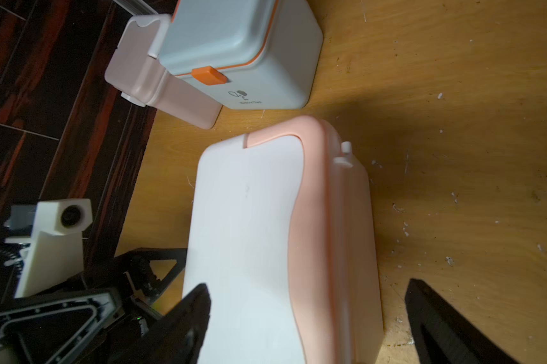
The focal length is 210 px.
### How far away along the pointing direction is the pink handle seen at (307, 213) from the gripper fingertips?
2.3 inches from the fingertips.

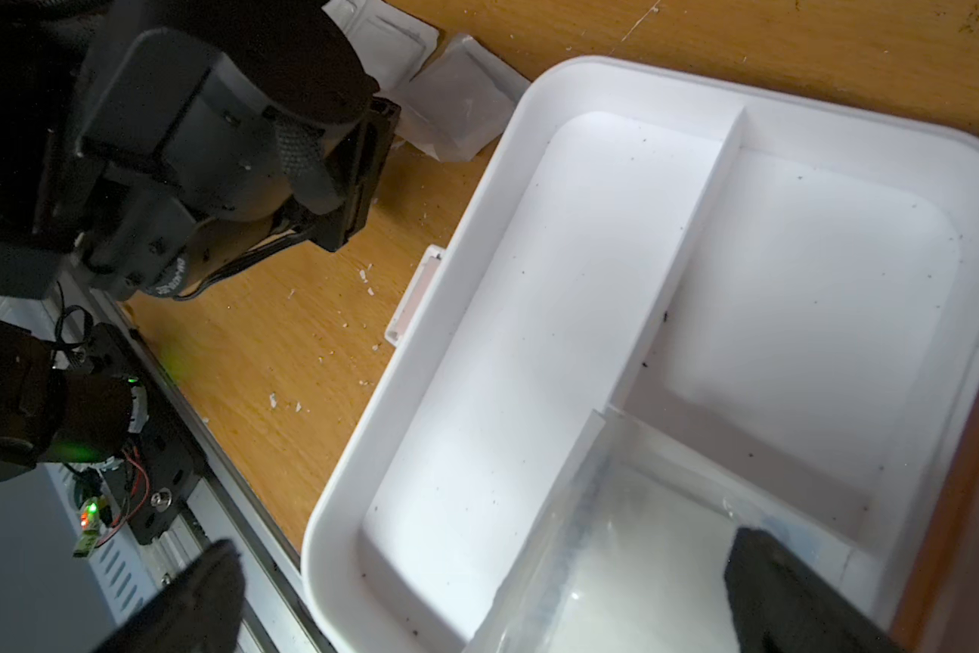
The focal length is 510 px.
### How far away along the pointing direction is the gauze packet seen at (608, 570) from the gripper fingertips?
1.7 inches from the fingertips.

